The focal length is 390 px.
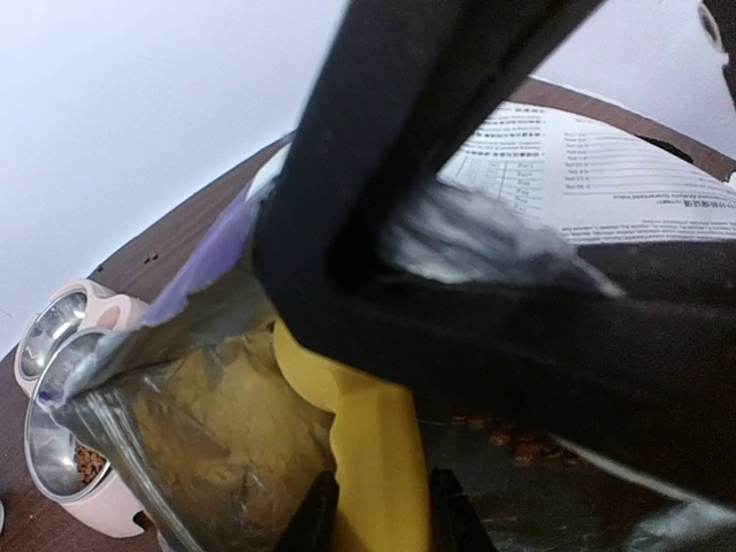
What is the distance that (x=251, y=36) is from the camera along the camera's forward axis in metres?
0.439

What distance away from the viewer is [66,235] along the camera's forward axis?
16.18 inches

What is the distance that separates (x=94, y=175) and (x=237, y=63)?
0.246 meters

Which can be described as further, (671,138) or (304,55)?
(304,55)

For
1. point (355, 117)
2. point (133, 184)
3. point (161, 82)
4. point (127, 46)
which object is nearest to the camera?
point (355, 117)

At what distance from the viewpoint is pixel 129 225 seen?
469 mm

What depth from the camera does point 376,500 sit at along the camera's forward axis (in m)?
0.073

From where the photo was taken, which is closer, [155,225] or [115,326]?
[115,326]

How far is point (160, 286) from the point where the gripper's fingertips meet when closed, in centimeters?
37.4

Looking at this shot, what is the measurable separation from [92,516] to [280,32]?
594 mm

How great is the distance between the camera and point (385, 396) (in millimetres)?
98

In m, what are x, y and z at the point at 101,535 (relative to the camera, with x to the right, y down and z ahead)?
(-0.220, 0.197, 0.211)

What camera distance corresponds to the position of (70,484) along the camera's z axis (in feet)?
0.668

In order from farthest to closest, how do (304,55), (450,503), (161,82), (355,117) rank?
(304,55)
(161,82)
(450,503)
(355,117)

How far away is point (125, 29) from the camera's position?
0.333 metres

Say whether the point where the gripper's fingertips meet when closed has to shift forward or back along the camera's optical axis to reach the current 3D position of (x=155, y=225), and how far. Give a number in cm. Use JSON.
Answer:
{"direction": "forward", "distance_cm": 37.1}

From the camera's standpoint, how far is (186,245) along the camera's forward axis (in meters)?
0.411

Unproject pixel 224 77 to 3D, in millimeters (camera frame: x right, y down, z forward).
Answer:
(-211, -288, 451)

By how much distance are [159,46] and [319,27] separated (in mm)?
237

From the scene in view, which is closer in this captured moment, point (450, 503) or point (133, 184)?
point (450, 503)

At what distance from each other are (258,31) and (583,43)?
1.525 feet

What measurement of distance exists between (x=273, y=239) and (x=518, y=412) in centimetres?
3.0

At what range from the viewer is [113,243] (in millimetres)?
464

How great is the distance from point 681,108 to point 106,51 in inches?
29.09

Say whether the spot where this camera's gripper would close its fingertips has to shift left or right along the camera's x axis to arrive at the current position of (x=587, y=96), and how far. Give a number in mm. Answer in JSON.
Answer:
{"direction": "right", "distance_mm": 290}

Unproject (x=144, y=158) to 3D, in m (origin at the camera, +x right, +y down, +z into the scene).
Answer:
(-0.316, -0.175, 0.439)

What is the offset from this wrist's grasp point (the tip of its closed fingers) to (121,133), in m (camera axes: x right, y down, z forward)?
(-0.336, -0.253, 0.309)
